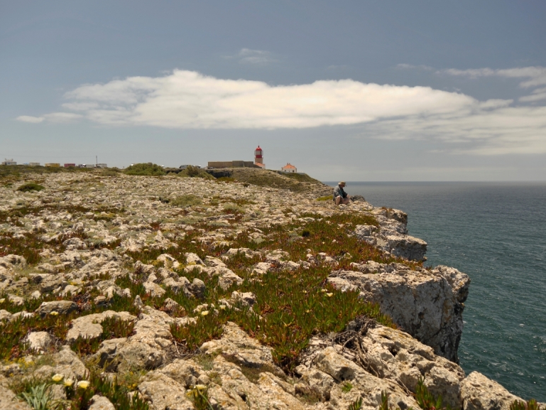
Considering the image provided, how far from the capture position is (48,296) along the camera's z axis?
7.19m

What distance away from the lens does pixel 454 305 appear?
1084cm

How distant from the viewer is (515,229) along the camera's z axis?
6519 cm

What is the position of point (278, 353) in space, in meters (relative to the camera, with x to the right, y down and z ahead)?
(0.10, 2.58, 5.37)

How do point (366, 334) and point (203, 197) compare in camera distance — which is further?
point (203, 197)

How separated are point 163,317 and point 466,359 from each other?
2274 cm

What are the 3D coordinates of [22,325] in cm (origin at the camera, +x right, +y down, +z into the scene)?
(-435, 209, 530)

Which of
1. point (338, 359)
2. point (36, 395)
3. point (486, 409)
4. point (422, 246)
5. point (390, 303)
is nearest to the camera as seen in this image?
point (36, 395)

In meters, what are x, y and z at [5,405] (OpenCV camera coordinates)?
(-2.97, 2.22, 3.39)

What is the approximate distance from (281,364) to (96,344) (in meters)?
3.07

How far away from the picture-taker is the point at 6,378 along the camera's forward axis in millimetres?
3831

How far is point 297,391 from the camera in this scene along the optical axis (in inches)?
186

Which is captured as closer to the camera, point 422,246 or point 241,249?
point 241,249

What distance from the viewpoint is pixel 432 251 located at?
150 feet

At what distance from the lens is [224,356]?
514 cm

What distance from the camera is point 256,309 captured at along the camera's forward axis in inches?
276

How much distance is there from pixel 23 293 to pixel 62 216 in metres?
11.8

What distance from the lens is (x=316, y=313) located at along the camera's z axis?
6616 mm

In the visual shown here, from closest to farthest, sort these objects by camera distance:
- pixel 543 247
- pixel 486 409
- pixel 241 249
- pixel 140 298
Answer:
pixel 486 409 < pixel 140 298 < pixel 241 249 < pixel 543 247

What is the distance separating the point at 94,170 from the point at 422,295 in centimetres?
7983

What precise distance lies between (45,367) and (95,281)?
450 centimetres

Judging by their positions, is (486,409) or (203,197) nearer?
(486,409)

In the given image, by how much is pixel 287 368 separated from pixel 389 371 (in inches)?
65.7
